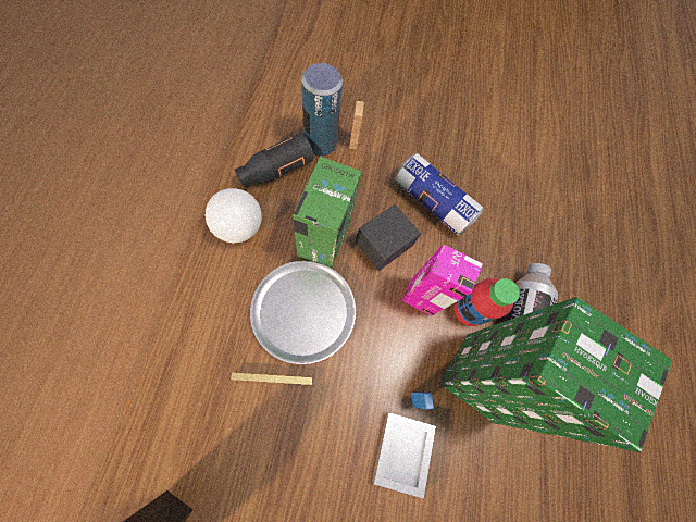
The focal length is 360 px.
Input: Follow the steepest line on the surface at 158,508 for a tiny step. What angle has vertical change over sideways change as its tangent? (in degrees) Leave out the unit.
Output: 90
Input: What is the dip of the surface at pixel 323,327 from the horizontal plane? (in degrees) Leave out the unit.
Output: 0
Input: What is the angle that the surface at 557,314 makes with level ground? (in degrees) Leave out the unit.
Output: 90
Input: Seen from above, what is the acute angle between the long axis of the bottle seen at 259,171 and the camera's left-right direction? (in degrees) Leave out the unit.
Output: 33
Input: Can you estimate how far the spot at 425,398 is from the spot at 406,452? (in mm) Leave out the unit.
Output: 81
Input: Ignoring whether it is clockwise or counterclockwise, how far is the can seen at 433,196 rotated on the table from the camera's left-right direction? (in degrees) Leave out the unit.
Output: 43
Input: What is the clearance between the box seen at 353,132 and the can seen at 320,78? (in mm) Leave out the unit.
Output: 21
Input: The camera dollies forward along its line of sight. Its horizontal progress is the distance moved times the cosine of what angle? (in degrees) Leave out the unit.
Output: 70
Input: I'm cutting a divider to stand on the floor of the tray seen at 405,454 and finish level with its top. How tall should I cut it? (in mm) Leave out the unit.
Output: 8
